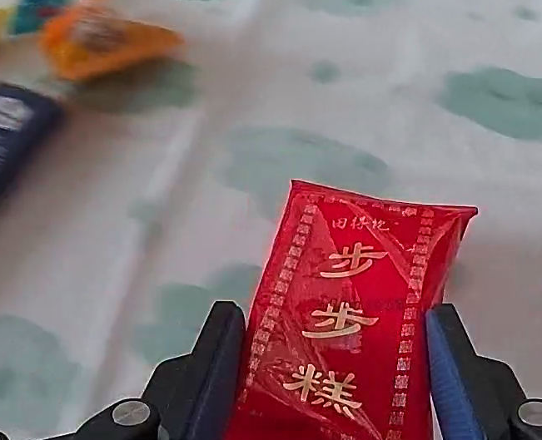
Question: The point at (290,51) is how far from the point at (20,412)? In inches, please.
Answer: 7.8

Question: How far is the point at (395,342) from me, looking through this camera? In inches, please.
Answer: 4.4

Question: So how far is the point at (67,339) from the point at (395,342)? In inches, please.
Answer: 4.8

